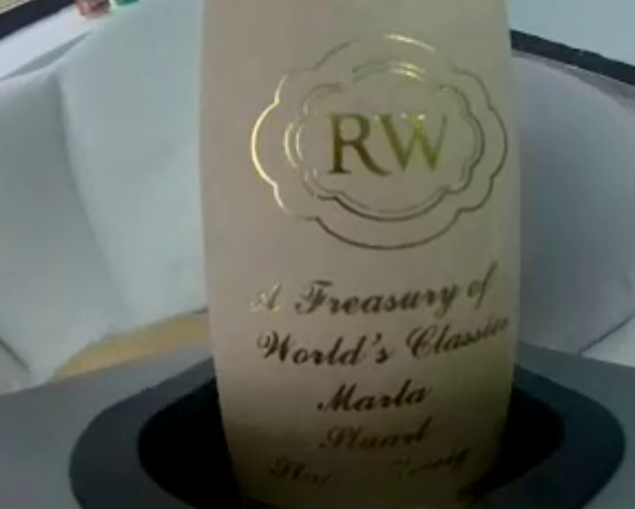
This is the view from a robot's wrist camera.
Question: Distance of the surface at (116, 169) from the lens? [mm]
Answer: ~321 millimeters

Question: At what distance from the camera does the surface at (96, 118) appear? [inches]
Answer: ~12.1 inches

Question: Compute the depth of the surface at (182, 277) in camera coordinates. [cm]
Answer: ~34.2 centimeters

